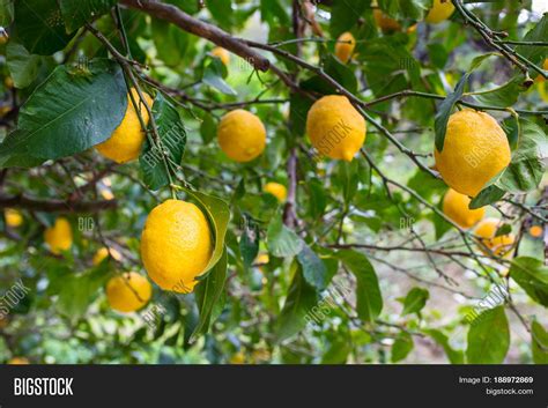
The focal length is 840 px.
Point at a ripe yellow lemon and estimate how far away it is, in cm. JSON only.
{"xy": [176, 245], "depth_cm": 73.1}
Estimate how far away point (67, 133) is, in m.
0.754
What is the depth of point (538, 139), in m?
0.765
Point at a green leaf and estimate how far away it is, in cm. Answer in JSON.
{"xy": [168, 143], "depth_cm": 81.2}
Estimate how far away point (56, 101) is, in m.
0.762
